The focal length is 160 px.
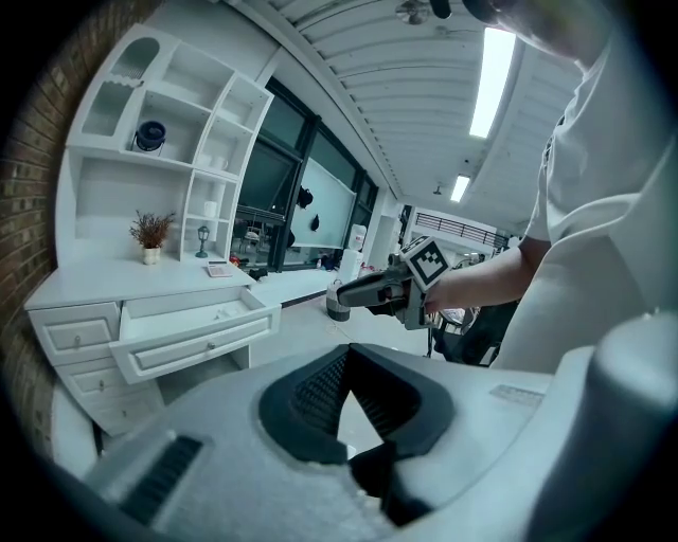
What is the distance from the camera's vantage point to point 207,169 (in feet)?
2.067

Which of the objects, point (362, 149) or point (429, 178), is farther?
point (429, 178)

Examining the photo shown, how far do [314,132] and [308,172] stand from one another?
21.58 inches

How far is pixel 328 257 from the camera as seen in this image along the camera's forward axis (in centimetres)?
326.4

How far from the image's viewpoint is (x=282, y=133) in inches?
60.30

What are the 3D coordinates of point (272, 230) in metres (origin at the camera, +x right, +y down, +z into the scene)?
(-0.922, -0.516, 2.012)

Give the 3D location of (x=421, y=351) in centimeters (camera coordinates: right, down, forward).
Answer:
(97.2, 102.5, 171.3)

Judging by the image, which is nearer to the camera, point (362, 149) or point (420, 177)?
point (362, 149)

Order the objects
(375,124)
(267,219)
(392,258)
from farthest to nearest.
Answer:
(375,124), (267,219), (392,258)

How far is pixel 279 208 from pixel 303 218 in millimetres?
454

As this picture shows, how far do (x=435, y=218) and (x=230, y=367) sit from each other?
264.46 inches

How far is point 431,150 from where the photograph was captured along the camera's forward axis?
2140 millimetres

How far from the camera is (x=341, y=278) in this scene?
9.532 ft

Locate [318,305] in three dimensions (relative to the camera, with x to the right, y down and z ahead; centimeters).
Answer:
(-34.6, 54.8, 232.3)

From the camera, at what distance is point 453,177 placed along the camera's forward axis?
262.3 centimetres

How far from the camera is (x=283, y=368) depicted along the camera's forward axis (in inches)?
2.90

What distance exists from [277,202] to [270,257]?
2.444ft

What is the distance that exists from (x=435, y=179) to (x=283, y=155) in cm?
323.0

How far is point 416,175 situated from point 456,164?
107.9 centimetres

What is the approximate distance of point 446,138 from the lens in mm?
1691

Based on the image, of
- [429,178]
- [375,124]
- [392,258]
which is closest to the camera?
[392,258]

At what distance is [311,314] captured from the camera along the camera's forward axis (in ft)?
6.643

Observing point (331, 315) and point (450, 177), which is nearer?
point (331, 315)
